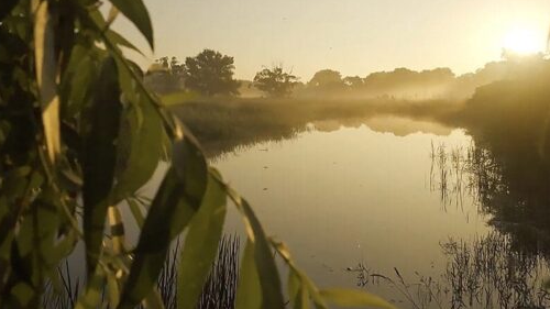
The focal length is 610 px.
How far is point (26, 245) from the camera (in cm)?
30.8
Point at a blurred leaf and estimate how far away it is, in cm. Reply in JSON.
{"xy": [100, 158], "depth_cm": 29.6}
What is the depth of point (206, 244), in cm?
30.6
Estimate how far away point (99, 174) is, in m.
0.30
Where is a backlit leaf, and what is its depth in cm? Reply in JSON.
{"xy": [165, 222], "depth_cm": 29.8}
